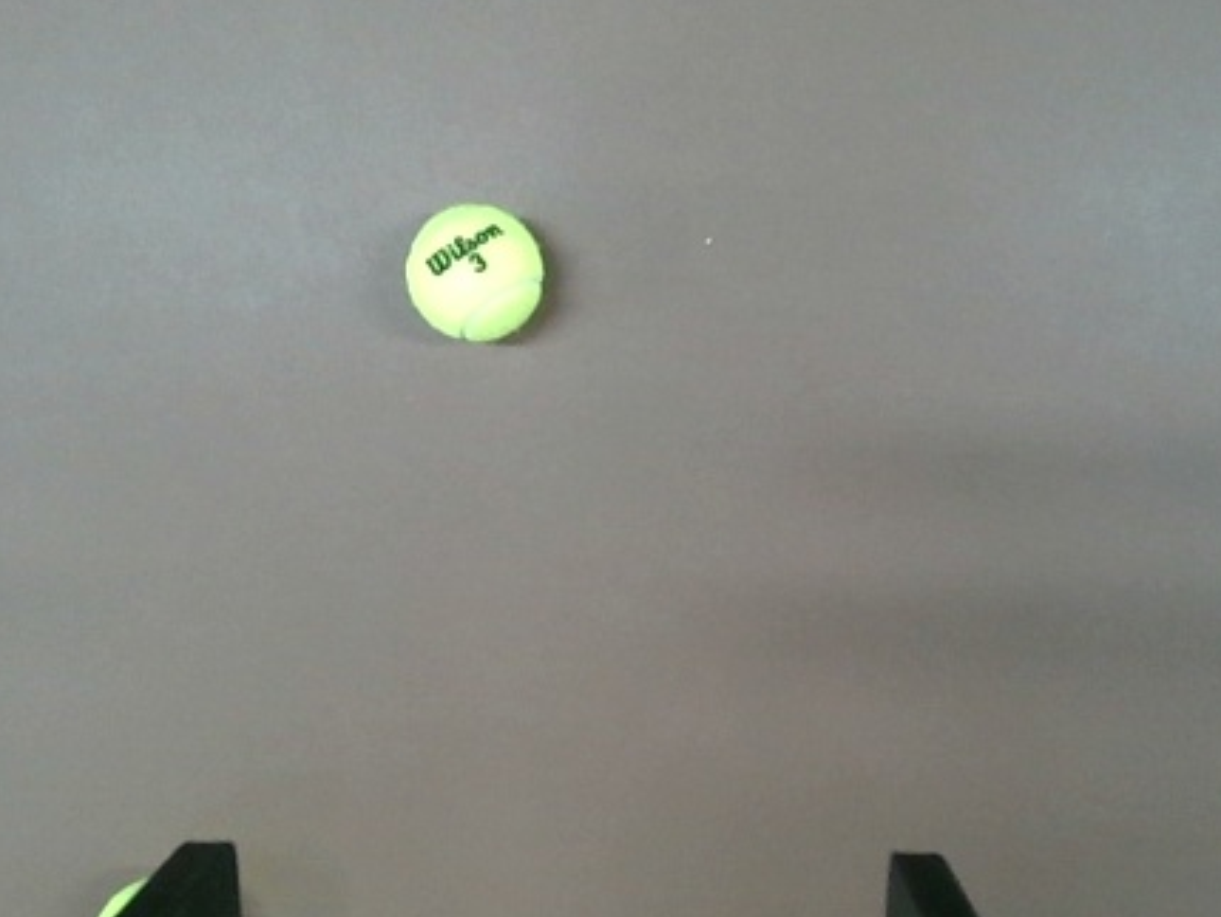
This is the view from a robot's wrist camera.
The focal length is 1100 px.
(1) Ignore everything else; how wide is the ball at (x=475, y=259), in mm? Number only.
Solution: 68
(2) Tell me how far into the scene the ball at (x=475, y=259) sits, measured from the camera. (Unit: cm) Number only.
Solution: 54.0
